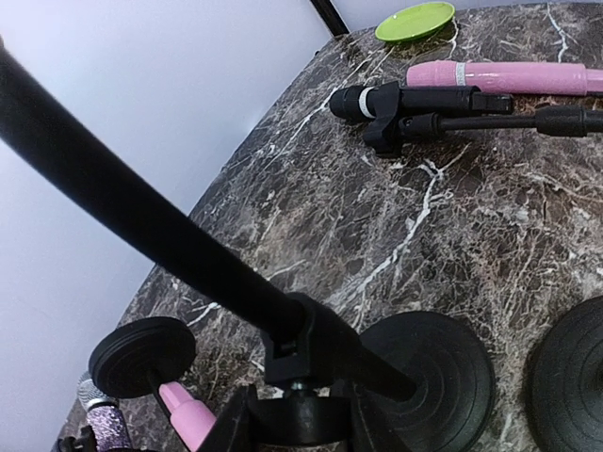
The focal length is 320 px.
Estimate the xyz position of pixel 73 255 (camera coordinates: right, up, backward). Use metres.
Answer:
(-0.343, -0.044, -0.420)

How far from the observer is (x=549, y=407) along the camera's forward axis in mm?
116

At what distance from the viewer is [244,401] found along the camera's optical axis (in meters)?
0.076

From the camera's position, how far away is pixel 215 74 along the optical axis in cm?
52.8

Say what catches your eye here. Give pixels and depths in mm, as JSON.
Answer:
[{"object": "green dish", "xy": [415, 19], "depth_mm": 469}]

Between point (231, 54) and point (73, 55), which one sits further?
point (231, 54)

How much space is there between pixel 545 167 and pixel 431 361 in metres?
0.184

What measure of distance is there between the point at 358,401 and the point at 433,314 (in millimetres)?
140

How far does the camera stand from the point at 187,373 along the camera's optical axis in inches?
12.08

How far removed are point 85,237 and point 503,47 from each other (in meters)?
0.658

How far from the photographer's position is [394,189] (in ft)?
0.968

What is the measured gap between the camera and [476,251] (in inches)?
8.38

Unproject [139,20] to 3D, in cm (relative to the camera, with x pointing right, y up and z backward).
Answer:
(-25.3, 34.1, -41.4)

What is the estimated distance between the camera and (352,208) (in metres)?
0.312

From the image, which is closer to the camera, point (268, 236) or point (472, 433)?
point (472, 433)

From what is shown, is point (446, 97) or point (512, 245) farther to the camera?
point (446, 97)

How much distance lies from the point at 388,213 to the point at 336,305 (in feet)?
0.311

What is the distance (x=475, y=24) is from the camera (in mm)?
376
